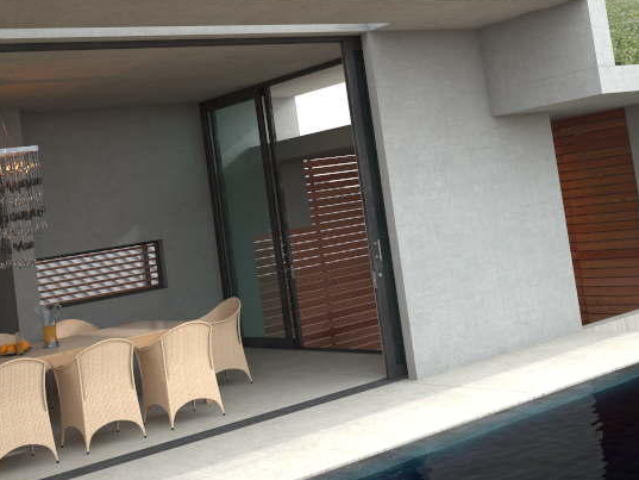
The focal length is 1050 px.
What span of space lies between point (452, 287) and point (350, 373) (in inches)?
54.3

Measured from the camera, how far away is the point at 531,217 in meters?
10.9

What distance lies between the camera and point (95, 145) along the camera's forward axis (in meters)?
13.4

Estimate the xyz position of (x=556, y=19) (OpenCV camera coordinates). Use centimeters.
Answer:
(224, -207, 969)

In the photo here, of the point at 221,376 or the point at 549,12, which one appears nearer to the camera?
the point at 549,12

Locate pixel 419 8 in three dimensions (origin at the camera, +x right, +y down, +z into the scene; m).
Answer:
(0.85, -1.98, 8.90)

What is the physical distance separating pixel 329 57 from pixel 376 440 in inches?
192

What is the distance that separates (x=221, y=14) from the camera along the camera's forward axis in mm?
8017

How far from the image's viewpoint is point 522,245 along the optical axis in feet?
35.3

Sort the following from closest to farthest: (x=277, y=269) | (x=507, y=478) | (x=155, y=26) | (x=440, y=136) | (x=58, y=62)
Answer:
(x=507, y=478) < (x=155, y=26) < (x=58, y=62) < (x=440, y=136) < (x=277, y=269)

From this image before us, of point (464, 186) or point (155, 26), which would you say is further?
point (464, 186)

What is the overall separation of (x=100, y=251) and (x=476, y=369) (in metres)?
5.61

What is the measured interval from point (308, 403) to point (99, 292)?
191 inches

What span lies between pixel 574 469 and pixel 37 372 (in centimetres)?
443

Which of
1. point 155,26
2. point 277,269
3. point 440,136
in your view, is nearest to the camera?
point 155,26

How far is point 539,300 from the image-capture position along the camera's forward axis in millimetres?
10858

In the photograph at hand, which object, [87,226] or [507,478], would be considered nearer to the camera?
[507,478]

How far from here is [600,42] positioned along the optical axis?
9407mm

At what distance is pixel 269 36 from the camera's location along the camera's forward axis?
30.7ft

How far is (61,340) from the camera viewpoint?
419 inches

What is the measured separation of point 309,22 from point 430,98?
1820 millimetres

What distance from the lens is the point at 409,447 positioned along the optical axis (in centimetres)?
752

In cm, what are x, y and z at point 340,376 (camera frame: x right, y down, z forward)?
(22, 132, 1060)
